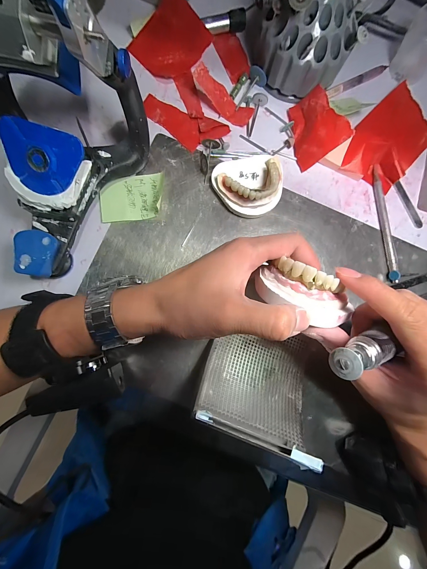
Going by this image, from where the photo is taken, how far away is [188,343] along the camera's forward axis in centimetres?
24.1

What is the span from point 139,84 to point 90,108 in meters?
0.063

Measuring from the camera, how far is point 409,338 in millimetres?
134

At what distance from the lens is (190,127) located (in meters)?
0.269

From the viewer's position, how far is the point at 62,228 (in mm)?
225

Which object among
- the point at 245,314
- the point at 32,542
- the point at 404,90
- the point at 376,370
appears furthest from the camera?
the point at 404,90

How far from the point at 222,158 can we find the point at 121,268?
169mm

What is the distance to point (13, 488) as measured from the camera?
387 millimetres

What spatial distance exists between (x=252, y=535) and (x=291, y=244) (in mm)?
449

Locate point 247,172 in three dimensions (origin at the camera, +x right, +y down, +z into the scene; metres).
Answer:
(0.038, -0.124, 0.258)

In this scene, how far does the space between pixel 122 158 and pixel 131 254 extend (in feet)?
0.321

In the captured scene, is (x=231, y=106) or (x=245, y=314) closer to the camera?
(x=245, y=314)

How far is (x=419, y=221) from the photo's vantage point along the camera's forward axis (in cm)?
27.7

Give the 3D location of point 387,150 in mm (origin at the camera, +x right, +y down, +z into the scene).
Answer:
(201, -155, 269)

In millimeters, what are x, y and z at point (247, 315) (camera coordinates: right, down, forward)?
(19, 18, 132)

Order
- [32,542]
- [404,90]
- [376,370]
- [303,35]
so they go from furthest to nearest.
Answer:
[404,90] > [303,35] > [32,542] > [376,370]

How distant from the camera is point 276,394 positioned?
0.706ft

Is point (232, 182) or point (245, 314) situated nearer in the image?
point (245, 314)

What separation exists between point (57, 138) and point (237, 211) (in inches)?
6.66

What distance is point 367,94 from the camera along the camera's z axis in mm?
317

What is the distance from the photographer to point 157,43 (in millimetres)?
272

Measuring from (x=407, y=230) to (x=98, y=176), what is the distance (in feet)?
1.157
